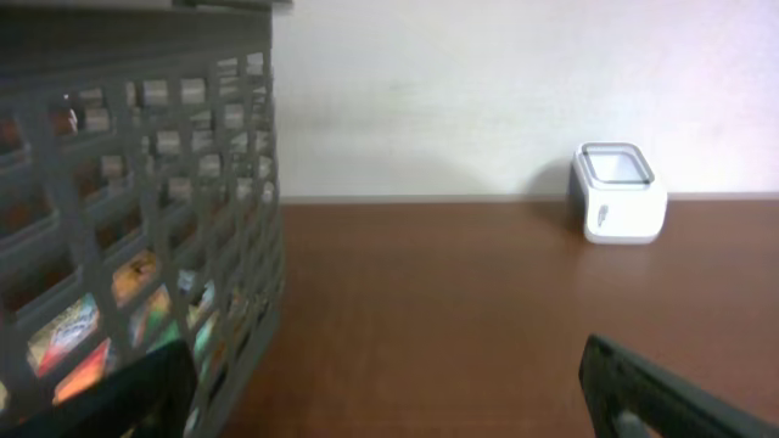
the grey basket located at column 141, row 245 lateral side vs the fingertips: left
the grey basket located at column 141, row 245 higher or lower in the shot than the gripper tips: higher
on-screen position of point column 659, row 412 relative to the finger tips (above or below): below
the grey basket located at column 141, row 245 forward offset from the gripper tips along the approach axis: 7.4 cm
